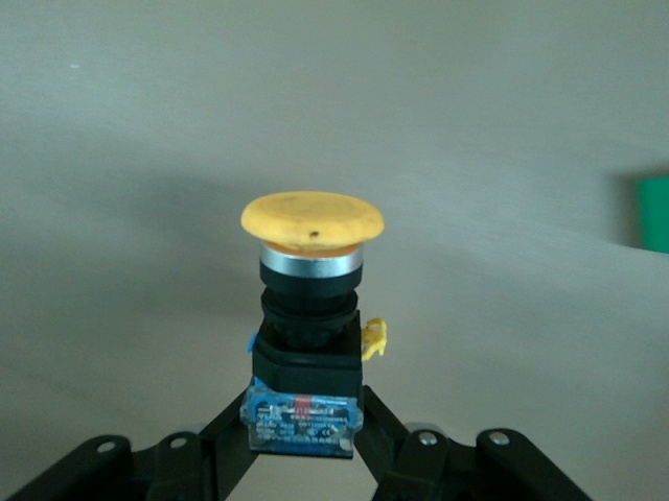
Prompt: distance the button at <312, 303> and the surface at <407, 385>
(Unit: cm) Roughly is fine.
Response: 20 cm

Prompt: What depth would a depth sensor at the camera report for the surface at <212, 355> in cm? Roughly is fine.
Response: 29 cm

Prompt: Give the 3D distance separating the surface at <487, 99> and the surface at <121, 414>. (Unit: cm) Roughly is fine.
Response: 34 cm

